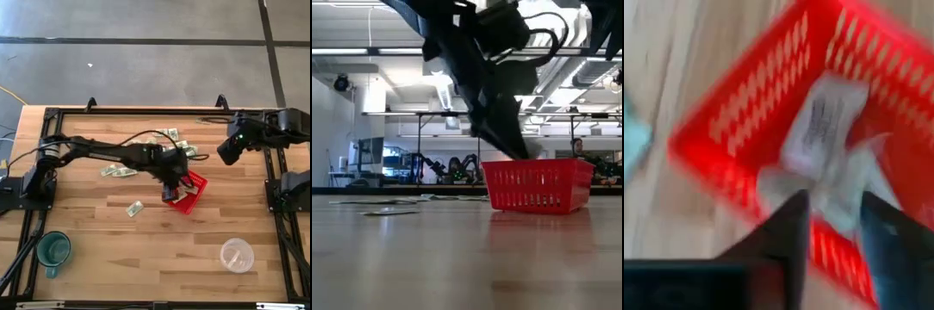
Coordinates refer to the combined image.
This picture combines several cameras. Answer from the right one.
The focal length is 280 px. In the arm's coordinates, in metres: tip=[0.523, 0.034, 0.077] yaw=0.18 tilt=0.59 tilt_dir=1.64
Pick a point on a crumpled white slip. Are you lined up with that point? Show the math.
Crumpled white slip: at (828, 147)
Where the gripper would land: (824, 212)
Gap right in the picture ≈ 0.003 m
Gap up in the picture ≈ 0.039 m
Picture right, in the arm's axes = (cos(yaw), sin(yaw)) = (cos(0.18), sin(0.18)) = (0.984, 0.179)
Picture up, in the arm's axes = (-sin(yaw), cos(yaw)) = (-0.179, 0.984)
Move = gap right · picture right + gap up · picture up = 0.003 · (0.984, 0.179) + 0.039 · (-0.179, 0.984) = (-0.004, 0.039) m
Goal = tip + move = (0.523, 0.034) + (-0.004, 0.039) = (0.519, 0.073) m
Length of the move = √((-0.004)² + 0.039²) = 0.039 m
Lined up (within 0.02 m)? 0.039 ≥ 0.02, so no
